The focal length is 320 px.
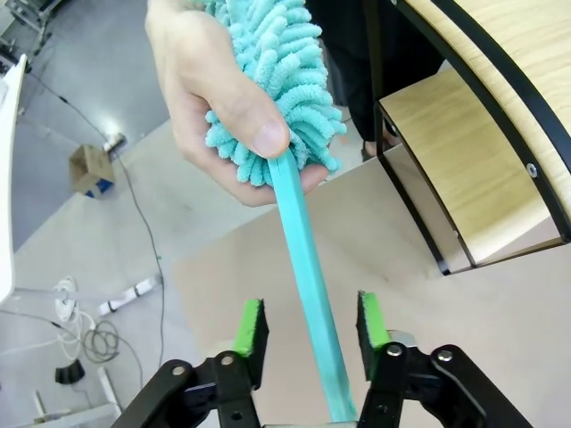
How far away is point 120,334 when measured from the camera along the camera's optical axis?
1565 millimetres

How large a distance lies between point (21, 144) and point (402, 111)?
334.3 cm

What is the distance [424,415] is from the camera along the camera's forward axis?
14.99 inches

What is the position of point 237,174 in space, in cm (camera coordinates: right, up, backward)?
(-2.5, 2.2, -15.9)

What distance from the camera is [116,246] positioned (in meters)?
1.684

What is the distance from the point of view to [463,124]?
297 mm

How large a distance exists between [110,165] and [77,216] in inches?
16.73

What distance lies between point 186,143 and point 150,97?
2013 millimetres

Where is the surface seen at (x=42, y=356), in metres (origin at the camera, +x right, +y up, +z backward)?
(-1.799, -1.002, -1.722)

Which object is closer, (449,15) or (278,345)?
(449,15)

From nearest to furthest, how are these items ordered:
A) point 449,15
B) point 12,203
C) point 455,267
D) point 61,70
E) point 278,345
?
point 449,15 < point 455,267 < point 278,345 < point 12,203 < point 61,70

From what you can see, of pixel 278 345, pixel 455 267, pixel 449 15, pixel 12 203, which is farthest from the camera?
pixel 12 203

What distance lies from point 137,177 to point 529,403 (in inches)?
76.64

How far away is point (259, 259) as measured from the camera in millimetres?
498

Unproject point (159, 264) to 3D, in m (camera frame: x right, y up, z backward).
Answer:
(-0.668, -0.234, -1.579)

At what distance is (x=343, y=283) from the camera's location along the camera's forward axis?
0.456 meters

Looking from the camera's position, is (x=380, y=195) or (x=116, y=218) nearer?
(x=380, y=195)

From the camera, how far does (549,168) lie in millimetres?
110

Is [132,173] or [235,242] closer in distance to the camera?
[235,242]

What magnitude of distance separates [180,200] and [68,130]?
1.372m

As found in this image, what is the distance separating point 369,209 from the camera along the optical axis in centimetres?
46.8

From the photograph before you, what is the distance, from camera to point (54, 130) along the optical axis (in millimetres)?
2127

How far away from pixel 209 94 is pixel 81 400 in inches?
90.24
